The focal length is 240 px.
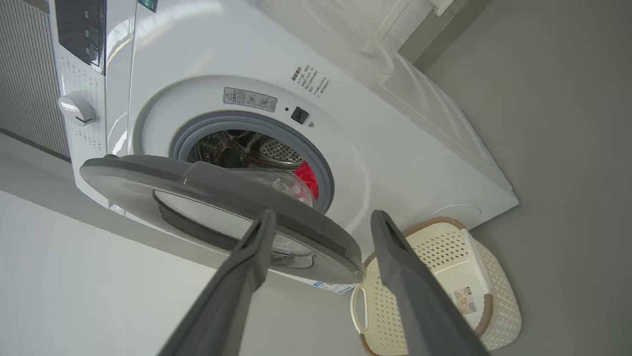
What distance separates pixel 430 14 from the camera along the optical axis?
3.509ft

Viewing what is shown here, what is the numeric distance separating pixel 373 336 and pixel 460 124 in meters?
0.534

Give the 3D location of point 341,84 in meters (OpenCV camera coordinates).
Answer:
(0.036, -0.156, 0.332)

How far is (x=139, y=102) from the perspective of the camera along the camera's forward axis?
14.83 inches

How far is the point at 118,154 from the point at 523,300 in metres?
0.802

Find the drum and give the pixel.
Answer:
(279,152)

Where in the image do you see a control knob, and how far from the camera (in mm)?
(76, 109), 378 mm

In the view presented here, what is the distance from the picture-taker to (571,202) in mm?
419

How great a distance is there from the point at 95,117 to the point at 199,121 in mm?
182

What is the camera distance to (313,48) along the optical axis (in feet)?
1.005

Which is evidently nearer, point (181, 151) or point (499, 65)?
point (181, 151)

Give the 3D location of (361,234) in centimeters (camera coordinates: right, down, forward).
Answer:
(11.0, 8.8, 58.7)

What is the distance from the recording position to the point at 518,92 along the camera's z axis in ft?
1.993

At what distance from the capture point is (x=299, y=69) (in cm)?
32.3

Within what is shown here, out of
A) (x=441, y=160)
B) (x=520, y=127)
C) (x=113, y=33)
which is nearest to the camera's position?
(x=113, y=33)

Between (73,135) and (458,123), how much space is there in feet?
2.711

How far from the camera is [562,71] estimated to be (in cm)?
52.3

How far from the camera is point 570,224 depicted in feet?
1.333

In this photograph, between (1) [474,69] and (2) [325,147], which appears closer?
(2) [325,147]
